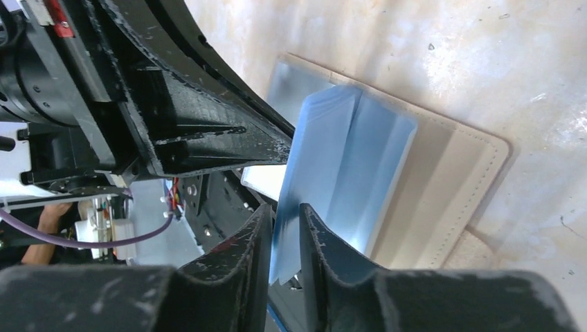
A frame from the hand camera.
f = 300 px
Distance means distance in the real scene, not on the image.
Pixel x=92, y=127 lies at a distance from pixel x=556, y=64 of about 192 mm.
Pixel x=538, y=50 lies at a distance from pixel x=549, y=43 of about 3 mm.
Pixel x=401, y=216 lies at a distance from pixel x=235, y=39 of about 213 mm.
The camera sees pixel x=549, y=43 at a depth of 103 mm.
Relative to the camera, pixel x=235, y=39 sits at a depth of 270 mm.
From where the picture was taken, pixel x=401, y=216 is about 155 mm away.
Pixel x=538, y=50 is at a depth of 105 mm.
